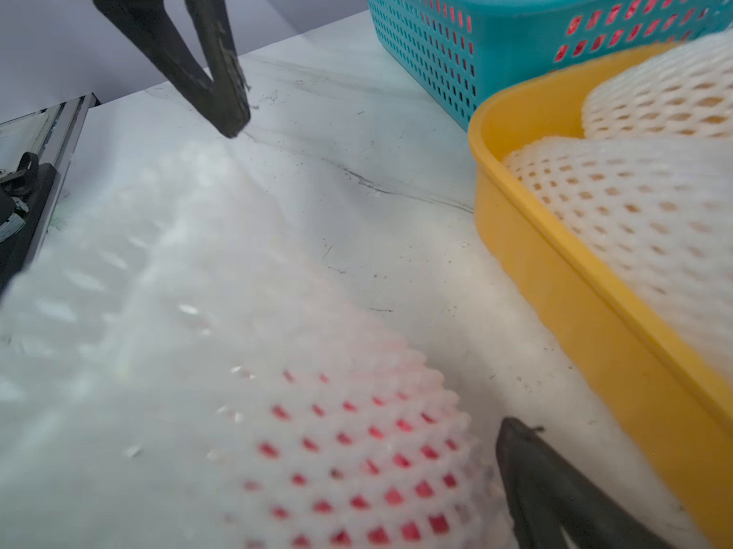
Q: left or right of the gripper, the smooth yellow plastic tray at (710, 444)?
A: Right
